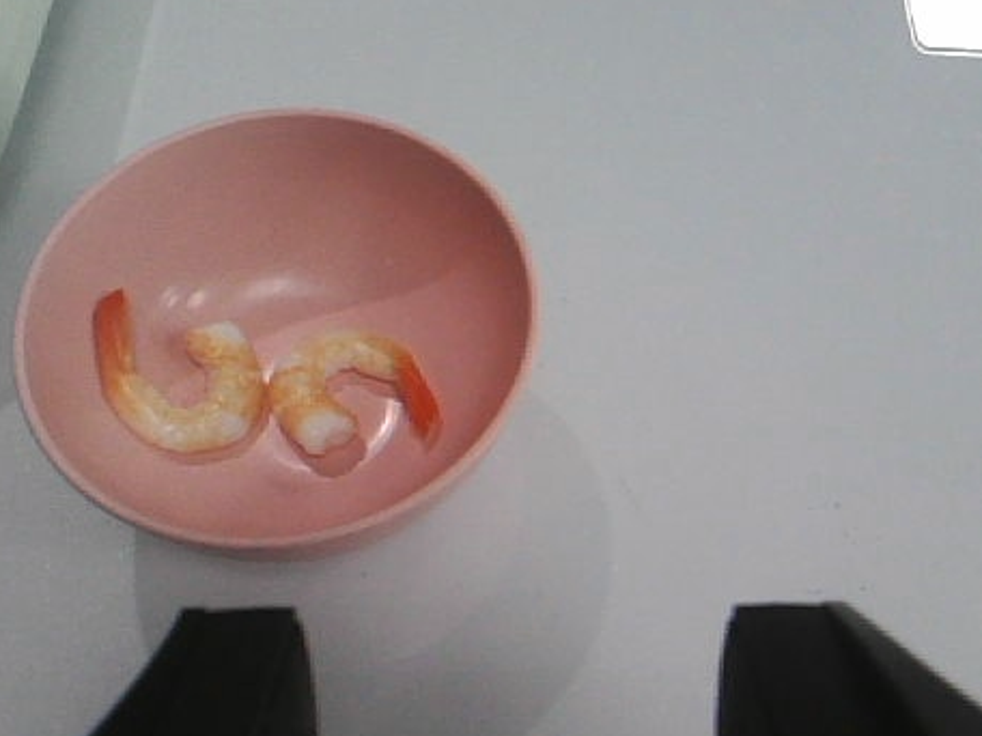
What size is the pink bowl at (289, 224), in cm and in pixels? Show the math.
Physical size ≈ 13.2 cm
Edge pixels: (16, 332), (532, 332)
Size in the image = 532 - 16 = 516 px
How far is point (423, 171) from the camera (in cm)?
30.8
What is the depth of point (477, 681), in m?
0.291
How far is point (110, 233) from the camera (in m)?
0.298
